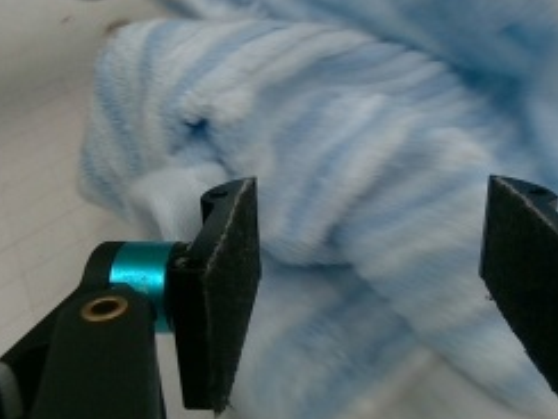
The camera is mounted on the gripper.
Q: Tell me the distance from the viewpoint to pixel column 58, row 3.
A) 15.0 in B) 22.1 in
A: A
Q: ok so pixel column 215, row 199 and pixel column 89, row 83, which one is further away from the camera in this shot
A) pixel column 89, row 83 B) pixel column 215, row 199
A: A
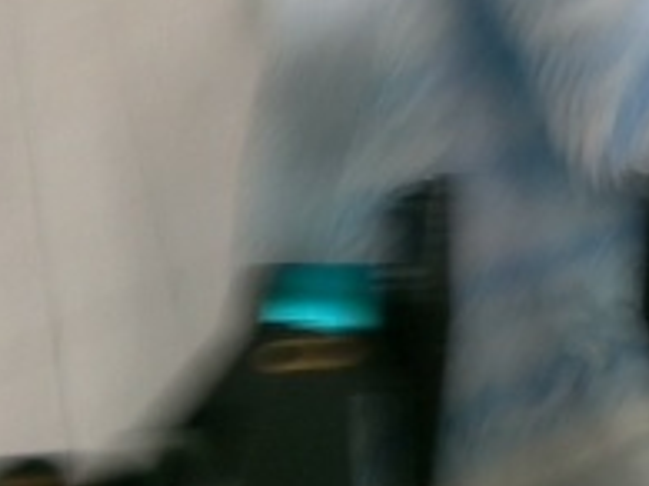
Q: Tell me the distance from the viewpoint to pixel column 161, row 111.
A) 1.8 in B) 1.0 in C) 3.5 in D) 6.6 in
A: D
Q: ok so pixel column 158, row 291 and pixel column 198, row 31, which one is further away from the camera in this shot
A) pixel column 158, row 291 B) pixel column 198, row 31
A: B
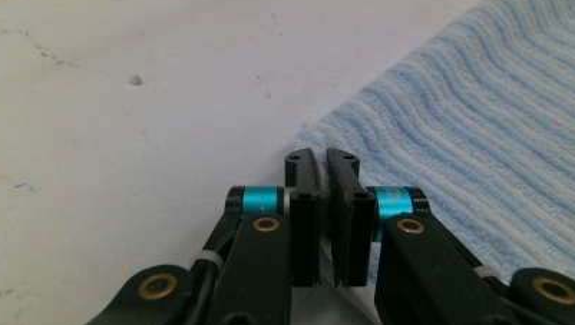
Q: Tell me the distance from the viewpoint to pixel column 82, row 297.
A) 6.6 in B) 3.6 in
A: B
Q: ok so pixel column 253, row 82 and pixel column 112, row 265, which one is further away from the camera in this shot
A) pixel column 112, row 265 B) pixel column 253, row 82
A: B
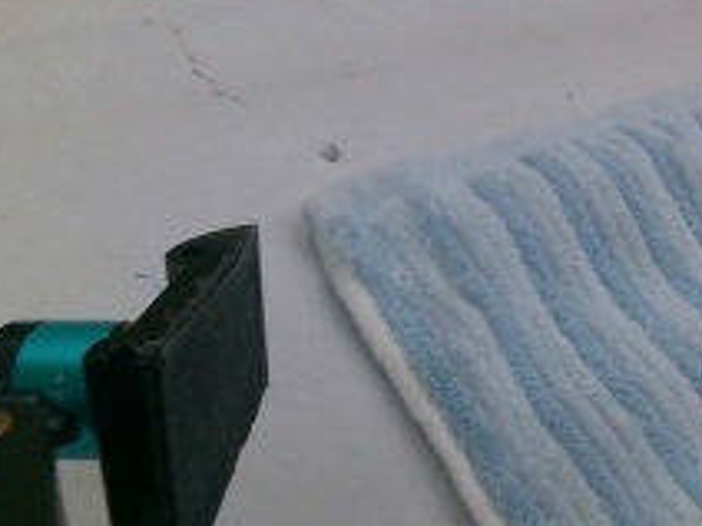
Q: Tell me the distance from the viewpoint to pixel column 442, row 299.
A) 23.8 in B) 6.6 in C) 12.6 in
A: B
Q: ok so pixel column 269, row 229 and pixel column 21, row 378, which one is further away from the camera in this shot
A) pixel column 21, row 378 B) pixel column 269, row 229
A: B
